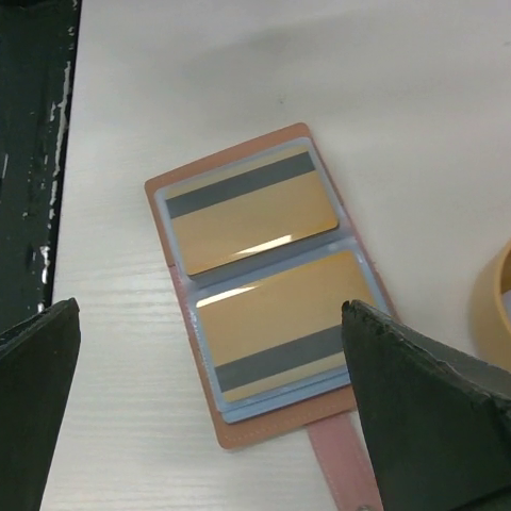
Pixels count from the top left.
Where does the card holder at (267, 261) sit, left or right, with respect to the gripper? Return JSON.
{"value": "right"}
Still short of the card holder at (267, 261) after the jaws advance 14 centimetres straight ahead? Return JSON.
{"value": false}
